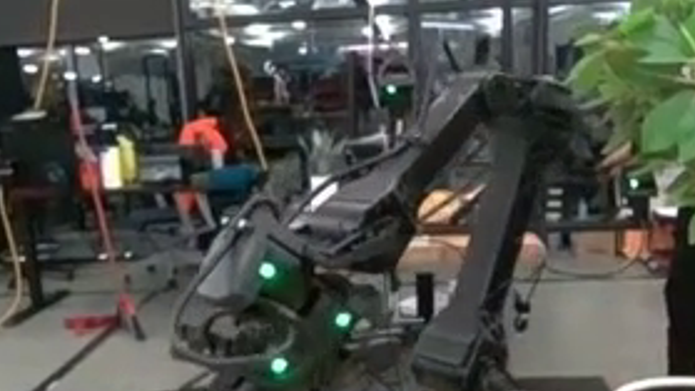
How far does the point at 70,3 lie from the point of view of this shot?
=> Looks like 5.077 meters.
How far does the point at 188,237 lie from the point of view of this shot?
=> Looks like 4.882 meters.
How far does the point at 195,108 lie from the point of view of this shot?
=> Looks like 5.101 meters.
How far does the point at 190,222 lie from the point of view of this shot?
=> Looks like 4.862 meters.
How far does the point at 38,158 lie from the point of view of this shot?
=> Looks like 4.595 meters.
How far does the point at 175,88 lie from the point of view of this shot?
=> Looks like 5.093 meters.
